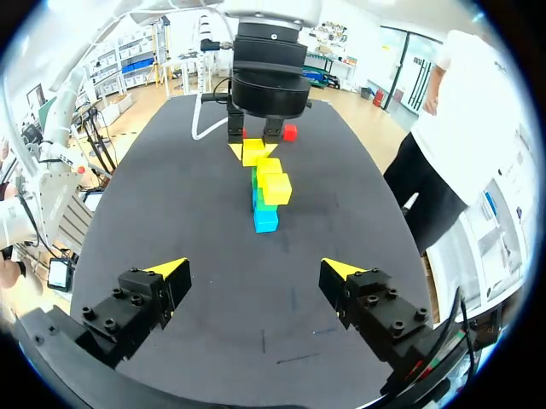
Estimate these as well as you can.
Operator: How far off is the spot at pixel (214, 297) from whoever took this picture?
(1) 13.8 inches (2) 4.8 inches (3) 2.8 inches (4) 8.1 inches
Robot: 4
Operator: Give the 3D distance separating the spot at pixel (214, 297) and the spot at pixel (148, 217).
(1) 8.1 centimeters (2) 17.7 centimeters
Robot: 2
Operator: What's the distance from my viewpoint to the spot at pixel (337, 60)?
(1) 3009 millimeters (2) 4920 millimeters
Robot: 1
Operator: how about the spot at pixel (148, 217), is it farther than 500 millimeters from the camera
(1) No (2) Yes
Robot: 1
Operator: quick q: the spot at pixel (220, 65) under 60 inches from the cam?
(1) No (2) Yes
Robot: 1
